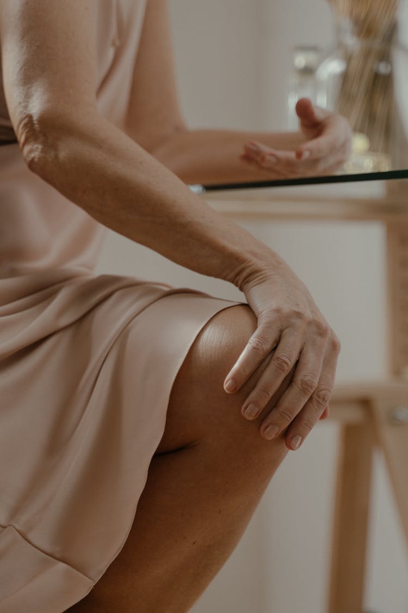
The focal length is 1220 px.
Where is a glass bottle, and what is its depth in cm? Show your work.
Position in the image: (360, 92)
Edges: (350, 19), (373, 171)
Apparent size = sqrt((373 - 350)**2 + (171 - 19)**2) = 154 px
True size ~ 18.7 cm
Distance = focal length * true size / apparent size = 1220 * 18.7 / 154 = 148.1 cm
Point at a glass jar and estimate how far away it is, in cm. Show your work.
Position in the image: (302, 80)
Edges: (291, 129), (309, 45)
Apparent size = sqrt((309 - 291)**2 + (129 - 45)**2) = 86 px
True size ~ 10.7 cm
Distance = focal length * true size / apparent size = 1220 * 10.7 / 86 = 151.8 cm
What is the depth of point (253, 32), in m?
2.030
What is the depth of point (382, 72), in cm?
148.8
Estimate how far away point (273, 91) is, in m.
2.016
